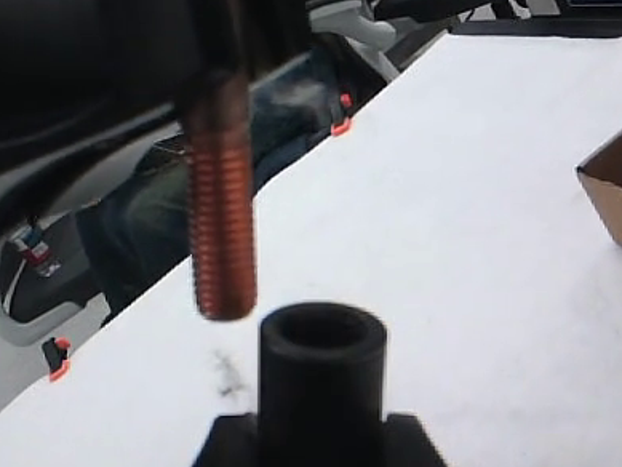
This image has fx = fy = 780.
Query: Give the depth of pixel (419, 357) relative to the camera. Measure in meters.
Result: Depth: 0.416 meters.
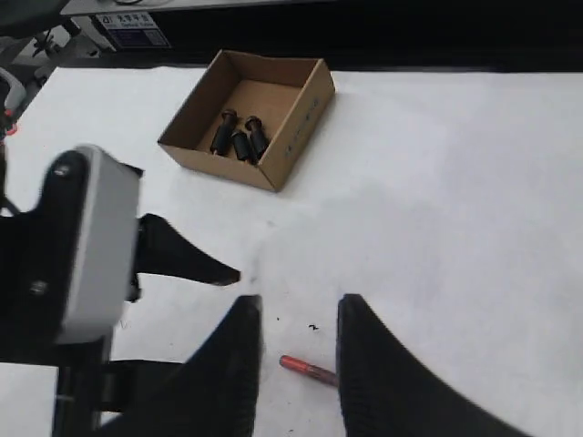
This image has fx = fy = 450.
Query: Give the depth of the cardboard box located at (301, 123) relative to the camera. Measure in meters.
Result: Depth: 0.481 meters.
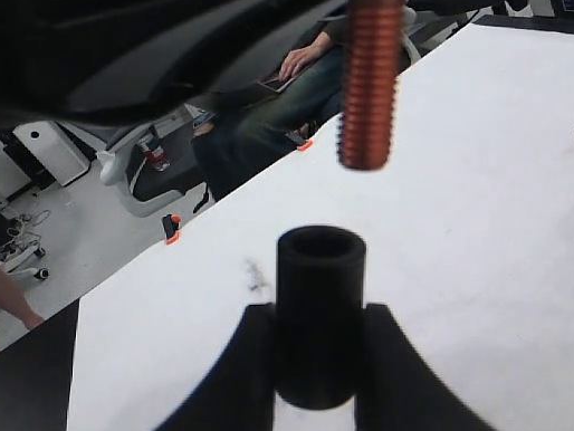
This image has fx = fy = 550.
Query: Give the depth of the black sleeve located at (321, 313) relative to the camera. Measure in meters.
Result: Depth: 0.102 meters.
